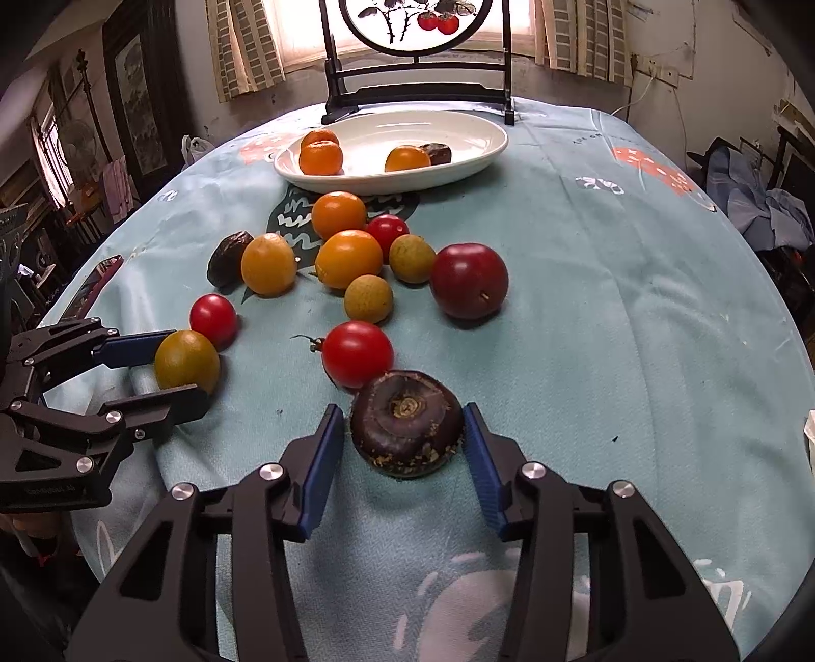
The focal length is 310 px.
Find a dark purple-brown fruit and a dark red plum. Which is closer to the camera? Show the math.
Dark purple-brown fruit: at (408, 431), depth ≈ 10.5 cm
Dark red plum: at (470, 280), depth ≈ 14.1 cm
Comparison: 10.5 < 14.1
Answer: dark purple-brown fruit
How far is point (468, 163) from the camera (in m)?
0.224
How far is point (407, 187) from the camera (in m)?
0.232
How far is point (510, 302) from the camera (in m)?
0.163
